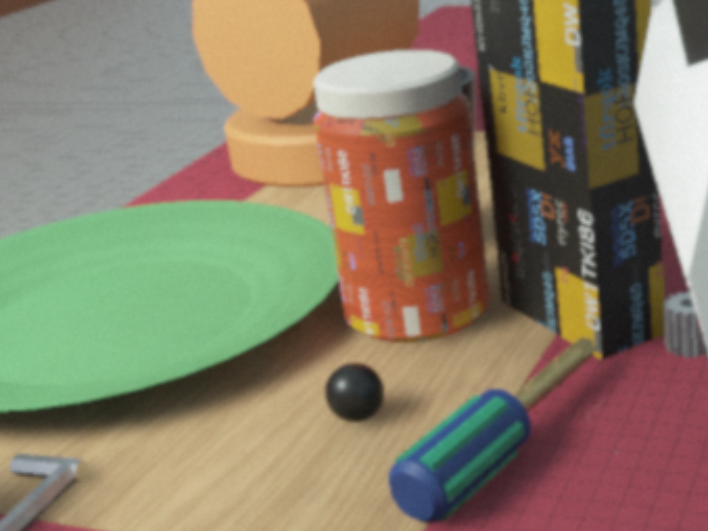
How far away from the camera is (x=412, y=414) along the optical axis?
522mm

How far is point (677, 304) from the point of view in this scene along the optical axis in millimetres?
532

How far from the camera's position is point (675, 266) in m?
0.621

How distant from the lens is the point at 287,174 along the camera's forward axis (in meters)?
0.814

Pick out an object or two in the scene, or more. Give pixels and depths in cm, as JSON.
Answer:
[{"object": "hex key", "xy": [17, 517], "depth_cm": 48.1}, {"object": "ball", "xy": [354, 391], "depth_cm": 50.8}, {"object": "box", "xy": [569, 126], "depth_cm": 50.8}, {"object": "gear", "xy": [683, 327], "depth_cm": 52.6}]

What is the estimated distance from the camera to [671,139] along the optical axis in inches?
9.33
